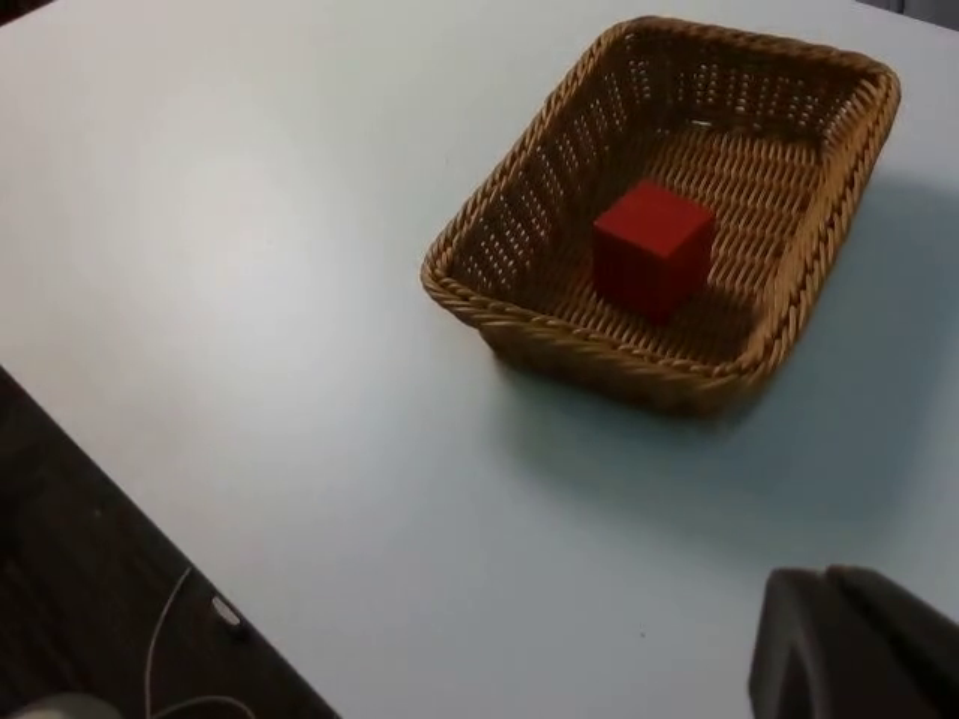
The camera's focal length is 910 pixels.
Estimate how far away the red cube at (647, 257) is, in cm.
51.0
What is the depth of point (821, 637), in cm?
9.8
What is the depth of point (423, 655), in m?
0.42
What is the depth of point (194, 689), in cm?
121.2
